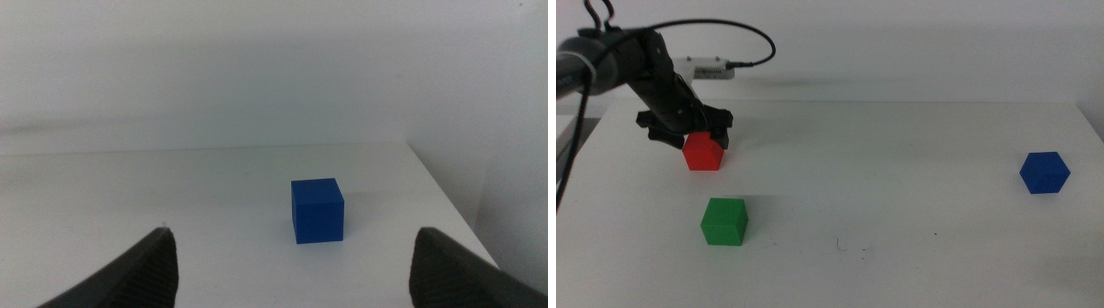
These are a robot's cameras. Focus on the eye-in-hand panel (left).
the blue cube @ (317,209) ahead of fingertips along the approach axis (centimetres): 24.9
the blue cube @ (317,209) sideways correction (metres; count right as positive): +0.036
